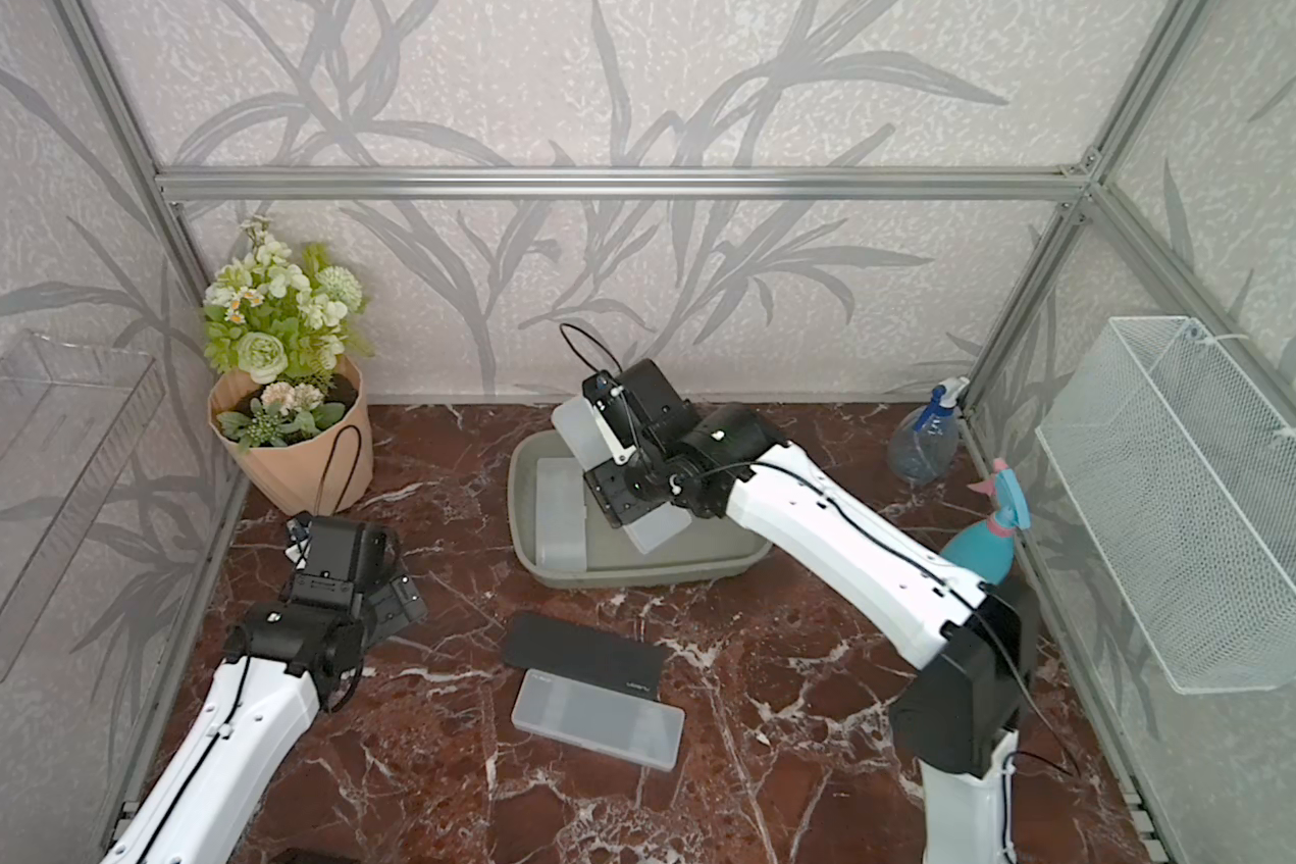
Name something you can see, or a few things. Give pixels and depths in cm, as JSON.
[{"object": "translucent white pencil case", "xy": [559, 512], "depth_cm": 106.6}, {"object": "white wire mesh basket", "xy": [1210, 552], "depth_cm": 78.8}, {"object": "clear blue spray bottle", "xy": [923, 450], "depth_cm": 114.9}]
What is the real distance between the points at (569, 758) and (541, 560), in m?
0.257
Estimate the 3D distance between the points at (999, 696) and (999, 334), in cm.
80.5
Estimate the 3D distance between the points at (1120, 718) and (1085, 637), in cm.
10.9
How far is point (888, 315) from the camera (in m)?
1.159
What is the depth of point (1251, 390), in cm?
72.1
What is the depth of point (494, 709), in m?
0.905
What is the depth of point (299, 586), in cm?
61.2
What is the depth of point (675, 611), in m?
0.992
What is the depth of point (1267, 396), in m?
0.714
